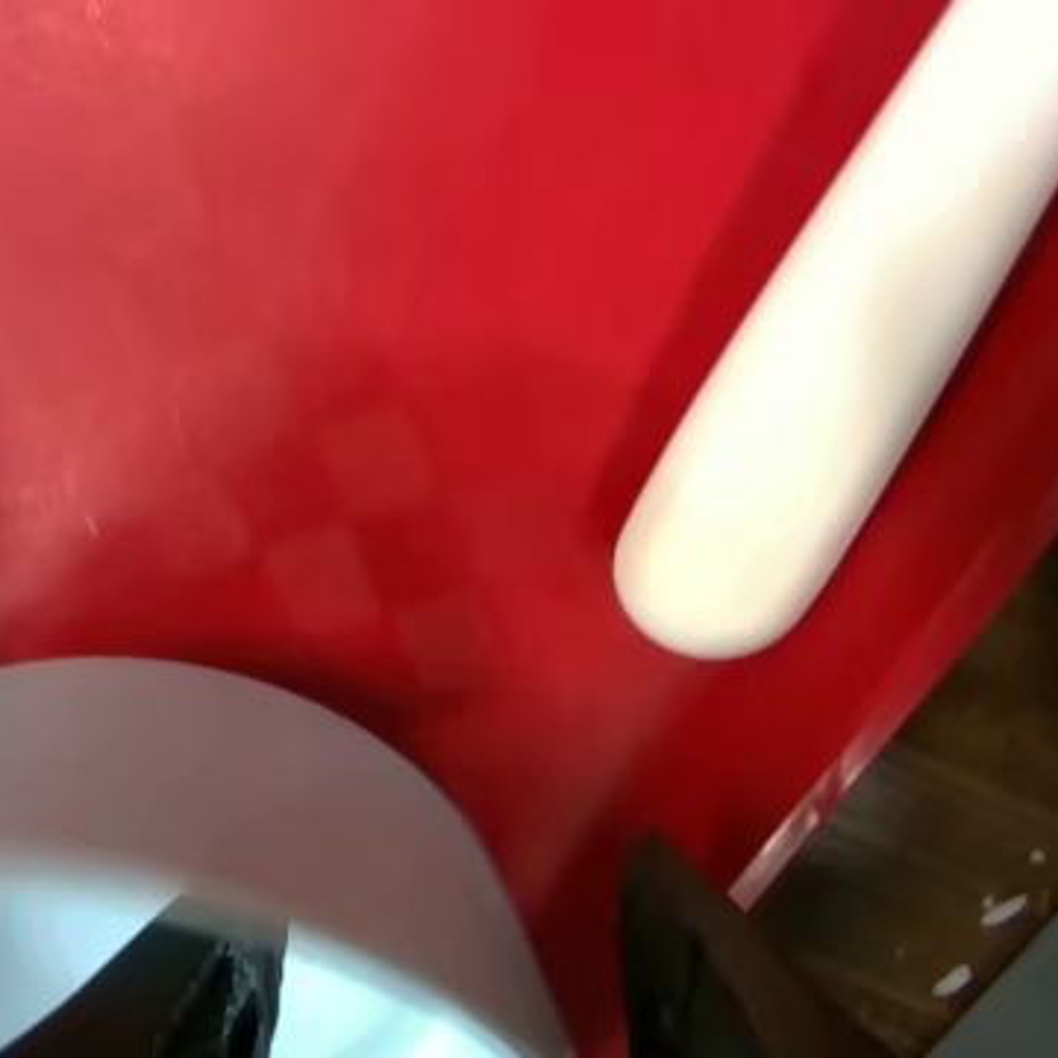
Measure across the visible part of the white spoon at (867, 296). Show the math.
Real size ≈ 2.0 cm
Edge pixels: (789, 250), (963, 353)
Size in pixels = √((963 − 789)² + (353 − 250)²) = 202 px
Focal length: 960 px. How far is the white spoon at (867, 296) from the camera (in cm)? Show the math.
Distance = focal length × real size ÷ size in pixels = 960 × 2.0 ÷ 202 = 9.5 cm
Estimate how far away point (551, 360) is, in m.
0.104
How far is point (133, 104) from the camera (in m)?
0.100
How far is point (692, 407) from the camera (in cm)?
10.0
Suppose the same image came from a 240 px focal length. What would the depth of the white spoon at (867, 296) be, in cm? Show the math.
Distance = focal length × real size ÷ size in pixels = 240 × 2.0 ÷ 202 = 2.4 cm
